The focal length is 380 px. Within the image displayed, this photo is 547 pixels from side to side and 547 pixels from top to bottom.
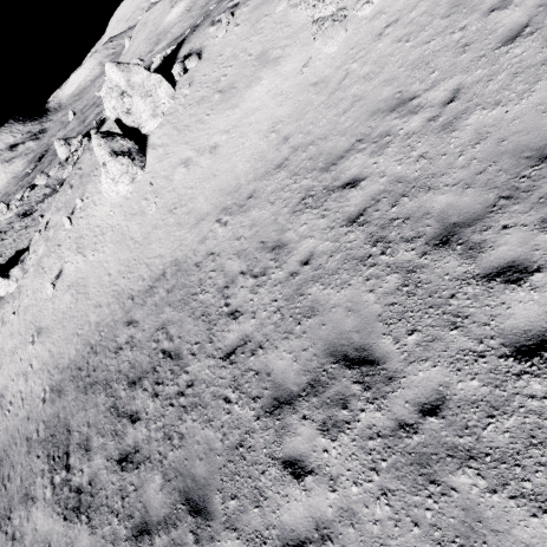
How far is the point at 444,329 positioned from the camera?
5.58 meters

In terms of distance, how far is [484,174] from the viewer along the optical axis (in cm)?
639

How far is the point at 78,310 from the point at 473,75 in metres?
16.4

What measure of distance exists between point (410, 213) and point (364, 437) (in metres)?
3.90

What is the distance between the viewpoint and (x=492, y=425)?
4.62 meters

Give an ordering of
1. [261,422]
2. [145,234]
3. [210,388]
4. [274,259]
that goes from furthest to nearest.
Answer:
[145,234], [274,259], [210,388], [261,422]

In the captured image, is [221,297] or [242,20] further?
[242,20]

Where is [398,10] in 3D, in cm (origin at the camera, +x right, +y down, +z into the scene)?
(324, -699, 1026)

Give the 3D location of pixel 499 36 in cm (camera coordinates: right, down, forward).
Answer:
(414, -445, 747)

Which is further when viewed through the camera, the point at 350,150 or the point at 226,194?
the point at 226,194

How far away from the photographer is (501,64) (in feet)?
23.5

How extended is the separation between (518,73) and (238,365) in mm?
7505

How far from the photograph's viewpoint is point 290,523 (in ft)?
18.9

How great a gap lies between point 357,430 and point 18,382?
17.3 meters

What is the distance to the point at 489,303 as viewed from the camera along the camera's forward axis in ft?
17.5

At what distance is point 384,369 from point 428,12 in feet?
28.2

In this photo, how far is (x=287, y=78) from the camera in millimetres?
13062

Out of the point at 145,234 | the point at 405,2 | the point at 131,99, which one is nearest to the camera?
the point at 405,2

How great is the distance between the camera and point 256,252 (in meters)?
10.1

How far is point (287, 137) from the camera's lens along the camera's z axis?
11806 mm

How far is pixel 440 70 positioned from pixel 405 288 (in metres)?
5.04

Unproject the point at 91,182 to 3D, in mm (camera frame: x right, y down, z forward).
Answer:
(-10368, -5171, 20214)

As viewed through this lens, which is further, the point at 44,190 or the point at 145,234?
the point at 44,190
